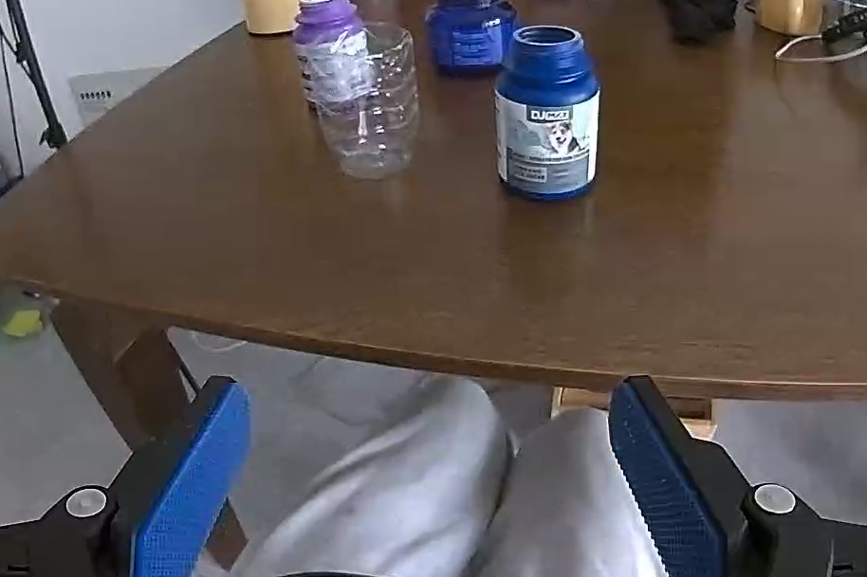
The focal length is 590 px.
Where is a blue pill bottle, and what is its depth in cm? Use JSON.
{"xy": [546, 86], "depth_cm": 32.0}
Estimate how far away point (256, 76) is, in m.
0.605
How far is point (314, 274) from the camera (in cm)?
32.4
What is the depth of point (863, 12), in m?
0.512
